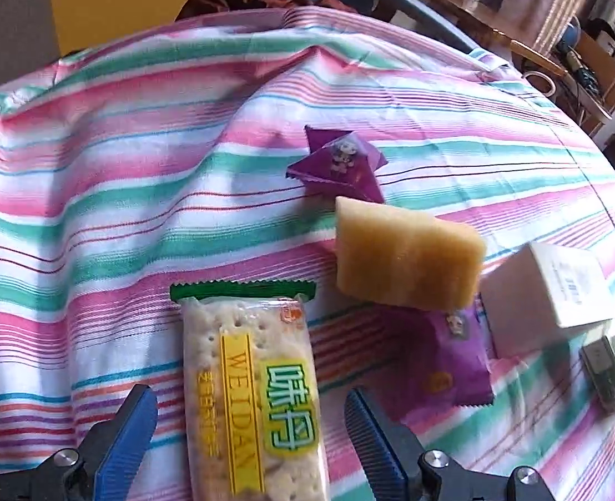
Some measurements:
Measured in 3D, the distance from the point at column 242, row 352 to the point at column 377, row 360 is 6.8 centimetres.
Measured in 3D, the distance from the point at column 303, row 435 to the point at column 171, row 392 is 5.6 centimetres.
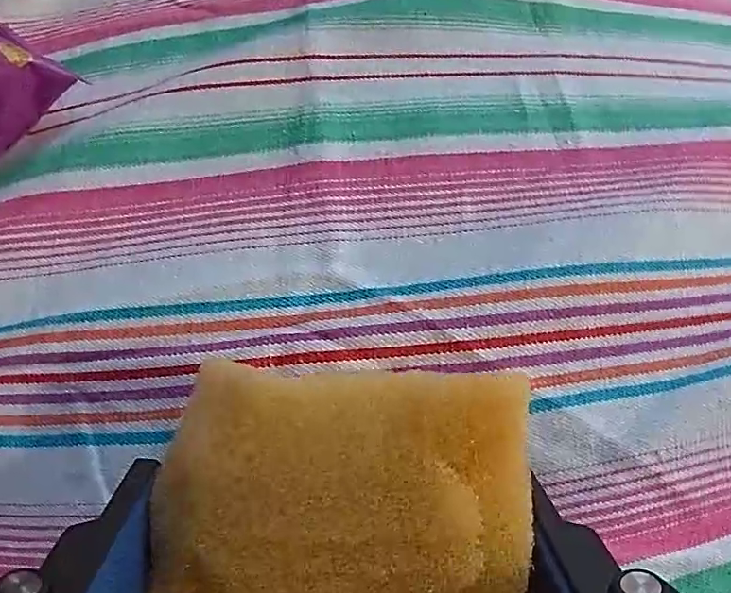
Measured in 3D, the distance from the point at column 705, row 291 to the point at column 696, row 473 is 4.8 centimetres.
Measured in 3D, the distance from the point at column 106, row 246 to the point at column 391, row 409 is 9.1 centimetres.
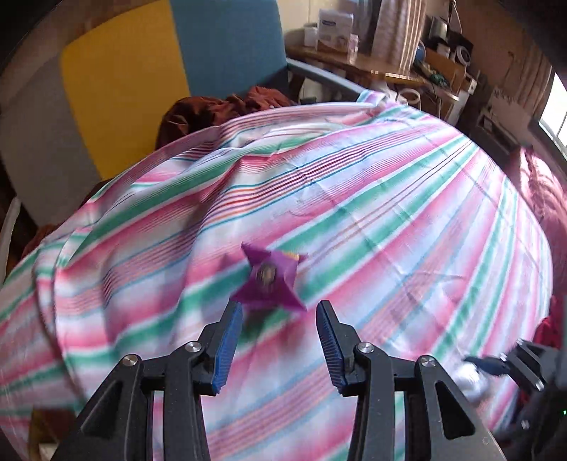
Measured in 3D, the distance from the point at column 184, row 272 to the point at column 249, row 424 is 14.3 centimetres.
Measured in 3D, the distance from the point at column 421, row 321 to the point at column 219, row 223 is 21.9 centimetres.
